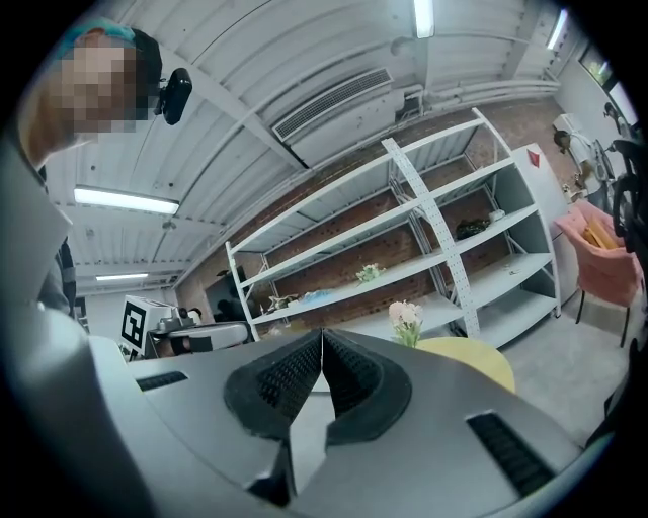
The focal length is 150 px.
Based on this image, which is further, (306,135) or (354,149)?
(354,149)

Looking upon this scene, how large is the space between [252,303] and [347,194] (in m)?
1.665

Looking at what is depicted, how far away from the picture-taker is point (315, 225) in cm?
190.5

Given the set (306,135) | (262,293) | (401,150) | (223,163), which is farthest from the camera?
(262,293)

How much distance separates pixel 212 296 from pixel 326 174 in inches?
102.51

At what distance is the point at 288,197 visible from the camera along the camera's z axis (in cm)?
213.0

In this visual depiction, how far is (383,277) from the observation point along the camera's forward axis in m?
1.052

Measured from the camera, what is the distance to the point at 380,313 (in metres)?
1.594

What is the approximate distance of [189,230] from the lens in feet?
7.494

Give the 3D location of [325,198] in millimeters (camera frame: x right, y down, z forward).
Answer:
(11, -539, 1379)

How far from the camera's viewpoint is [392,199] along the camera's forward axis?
1.611m

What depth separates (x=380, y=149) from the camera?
1652 mm

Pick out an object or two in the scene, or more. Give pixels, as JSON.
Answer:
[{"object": "table", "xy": [476, 366]}]

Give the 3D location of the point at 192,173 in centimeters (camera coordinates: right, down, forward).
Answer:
(-162.0, -102.4, 140.5)

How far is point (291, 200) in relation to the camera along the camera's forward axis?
2110 millimetres

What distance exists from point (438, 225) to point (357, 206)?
1.009 m

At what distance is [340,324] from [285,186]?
196.1 cm

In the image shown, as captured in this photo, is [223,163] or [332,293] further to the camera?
[223,163]
